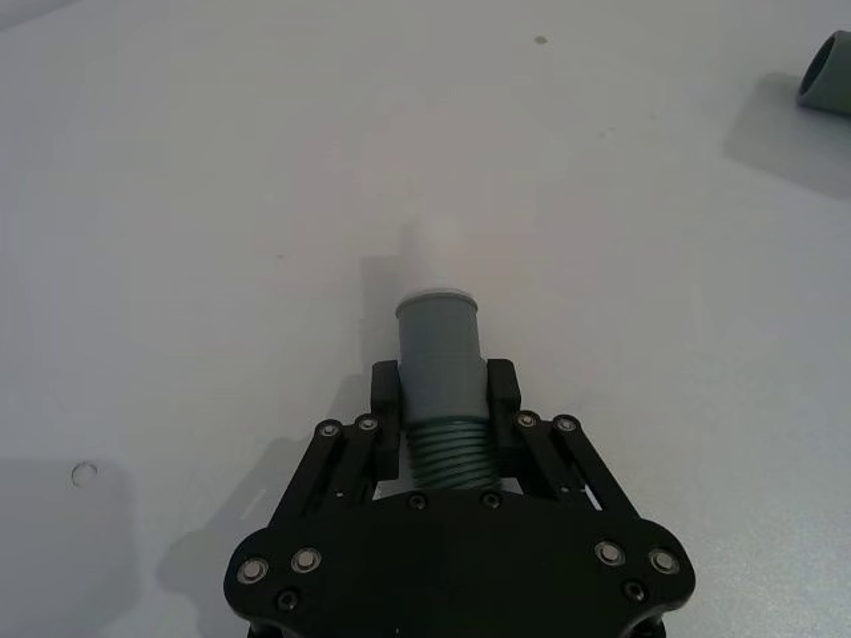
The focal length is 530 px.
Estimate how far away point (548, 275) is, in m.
0.18
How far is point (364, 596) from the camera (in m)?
0.09
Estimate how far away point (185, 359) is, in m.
0.16
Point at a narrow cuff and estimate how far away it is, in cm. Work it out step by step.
Position in the image: (439, 350)
Edges: (439, 293), (445, 422)
Apparent size = √((445 - 439)² + (422 - 293)²) = 129 px
True size ≈ 3.9 cm
Distance from the camera = focal length · true size / apparent size = 530 · 3.9 / 129 = 16.0 cm
